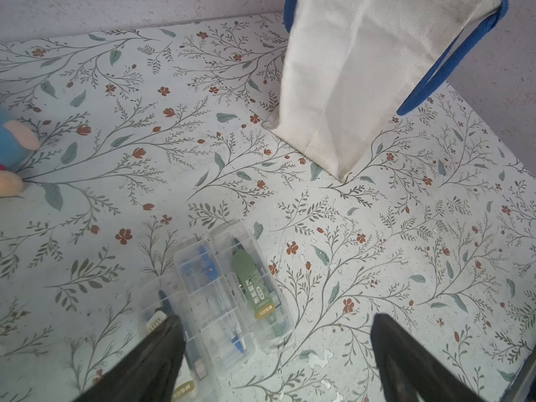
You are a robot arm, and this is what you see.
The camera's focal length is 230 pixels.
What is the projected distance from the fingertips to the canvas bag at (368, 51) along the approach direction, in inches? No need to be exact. 8
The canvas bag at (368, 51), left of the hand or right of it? right
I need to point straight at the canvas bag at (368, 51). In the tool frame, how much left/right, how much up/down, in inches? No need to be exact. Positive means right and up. [3, 4]
